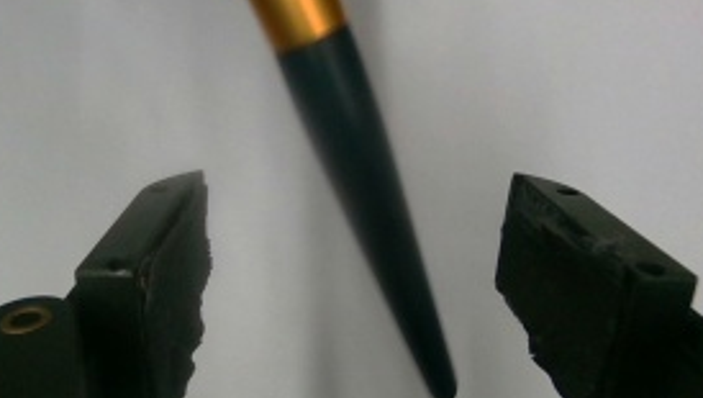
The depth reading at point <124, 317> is 2.7 in.
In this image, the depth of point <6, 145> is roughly 7.9 in.
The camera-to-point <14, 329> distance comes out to 2.5 in.
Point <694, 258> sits 10.1 in from the camera.
